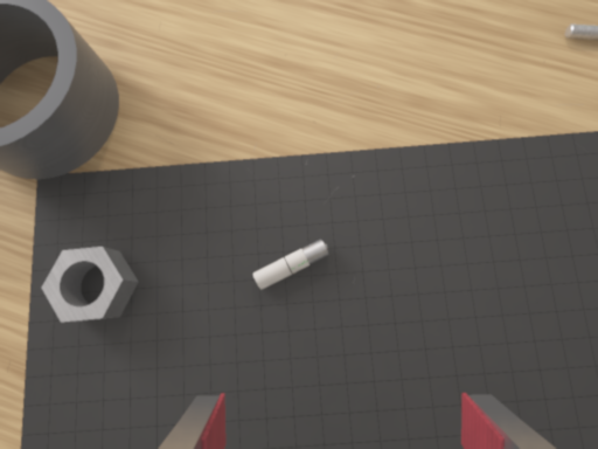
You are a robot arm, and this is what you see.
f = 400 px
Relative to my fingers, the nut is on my left.
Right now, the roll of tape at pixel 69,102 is 0.21 m from the gripper tips.
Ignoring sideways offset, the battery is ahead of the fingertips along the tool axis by 0.12 m.
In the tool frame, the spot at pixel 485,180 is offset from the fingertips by 0.10 m right, 0.07 m up and 0.14 m forward.
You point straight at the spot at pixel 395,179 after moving 0.04 m right and 0.07 m up.
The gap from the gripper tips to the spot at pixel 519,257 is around 0.17 m.
